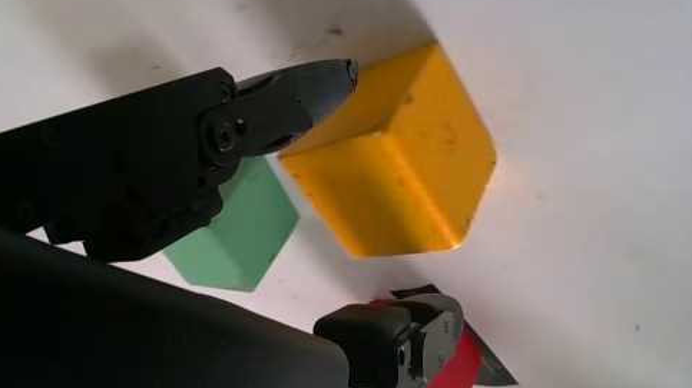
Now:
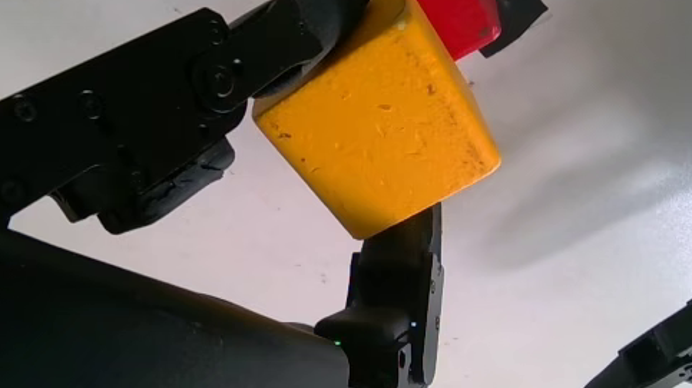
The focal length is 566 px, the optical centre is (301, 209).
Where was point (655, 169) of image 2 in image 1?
out of view
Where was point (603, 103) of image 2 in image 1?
out of view
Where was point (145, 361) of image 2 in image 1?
on the gripper
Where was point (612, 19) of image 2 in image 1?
out of view
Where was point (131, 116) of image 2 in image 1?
on the gripper
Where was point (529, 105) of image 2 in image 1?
out of view
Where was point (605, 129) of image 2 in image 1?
out of view
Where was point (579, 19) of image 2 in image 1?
out of view
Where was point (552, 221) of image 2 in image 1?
out of view
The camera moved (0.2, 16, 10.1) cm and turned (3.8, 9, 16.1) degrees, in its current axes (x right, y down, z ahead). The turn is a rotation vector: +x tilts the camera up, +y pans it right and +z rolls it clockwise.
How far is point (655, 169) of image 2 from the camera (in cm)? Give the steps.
Match in image 1: out of view, so can't triangulate
Depth ≈ 25.9 cm
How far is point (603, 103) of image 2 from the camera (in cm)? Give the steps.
Match in image 1: out of view, so can't triangulate
Depth ≈ 23.8 cm
